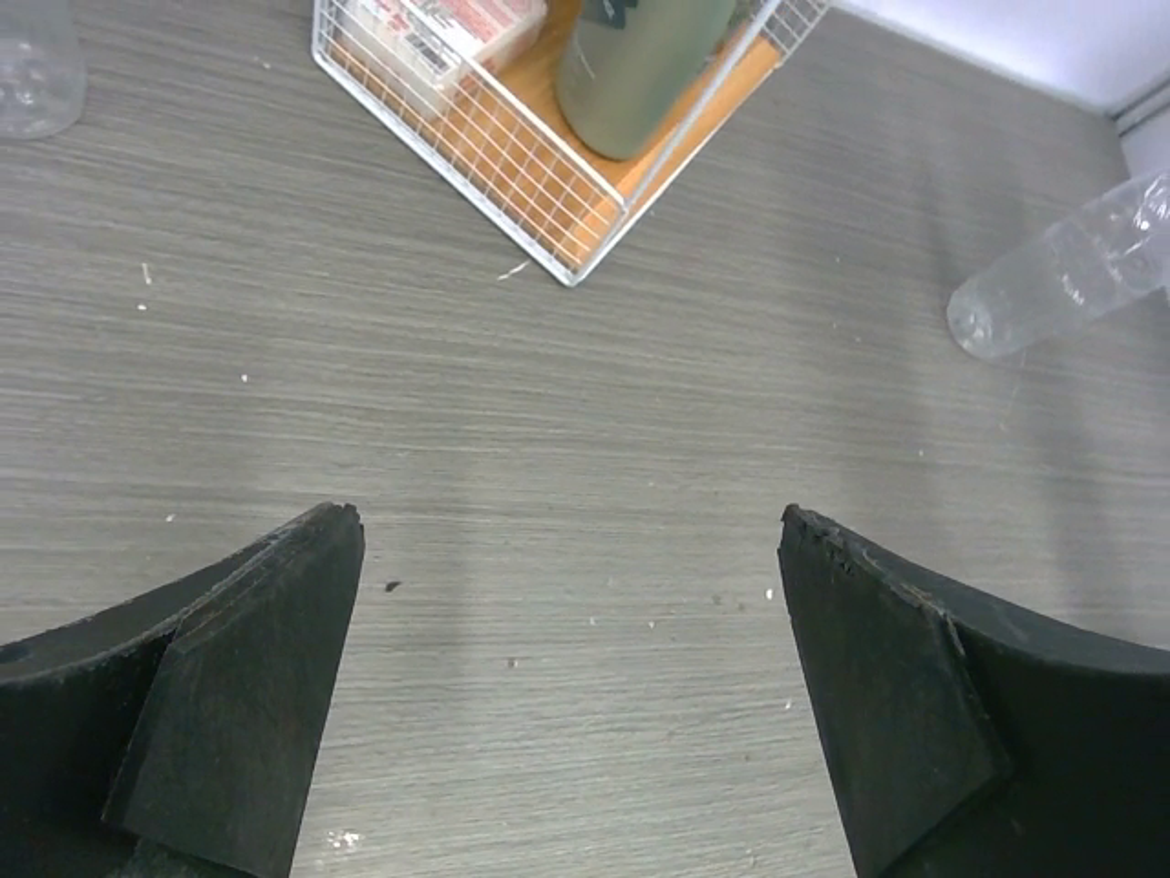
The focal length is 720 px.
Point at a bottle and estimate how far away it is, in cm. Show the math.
Pixel: (1103, 256)
Edge pixels: (1048, 230), (1095, 317)
Size in pixels = sqrt((1095 - 1048)**2 + (317 - 230)**2) = 99 px
Real size ~ 6.7 cm
Distance from the camera = focal length * real size / size in pixels = 720 * 6.7 / 99 = 48.7 cm
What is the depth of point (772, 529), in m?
0.432
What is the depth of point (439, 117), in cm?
41.1
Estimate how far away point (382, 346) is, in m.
0.372
